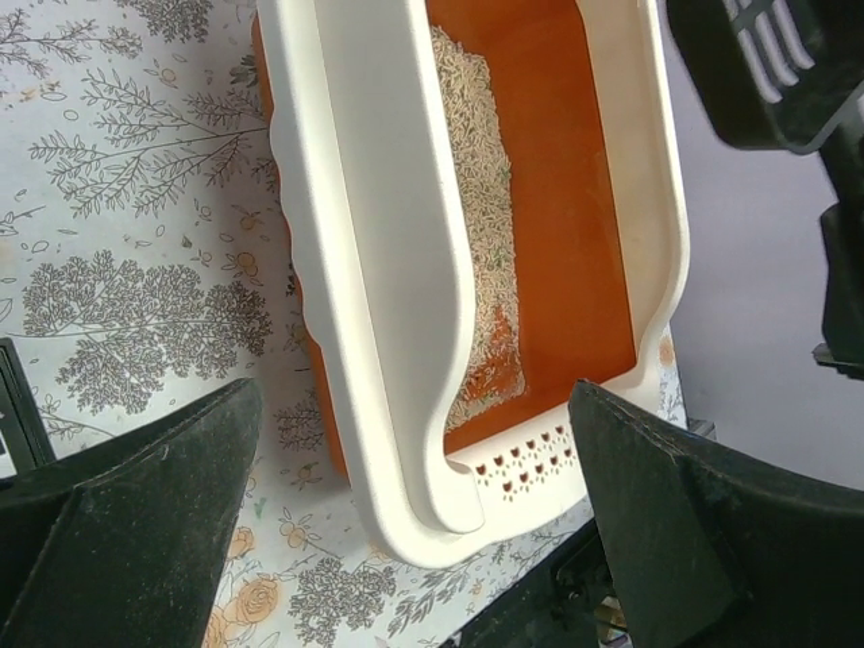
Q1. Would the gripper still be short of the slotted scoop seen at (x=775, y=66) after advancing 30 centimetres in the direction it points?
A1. no

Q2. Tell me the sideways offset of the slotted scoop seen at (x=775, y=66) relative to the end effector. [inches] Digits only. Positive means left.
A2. -6.0

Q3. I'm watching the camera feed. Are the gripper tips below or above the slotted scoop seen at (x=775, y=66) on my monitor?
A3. below

